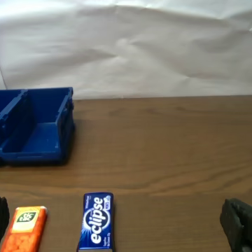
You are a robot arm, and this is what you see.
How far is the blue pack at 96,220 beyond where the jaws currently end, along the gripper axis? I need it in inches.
4.2 inches ahead.
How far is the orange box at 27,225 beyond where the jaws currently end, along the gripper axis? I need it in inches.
4.1 inches ahead.
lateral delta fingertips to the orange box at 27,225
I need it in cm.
Should be 10.6 centimeters to the left.
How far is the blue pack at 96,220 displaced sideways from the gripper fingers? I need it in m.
From here, 0.026 meters to the left.
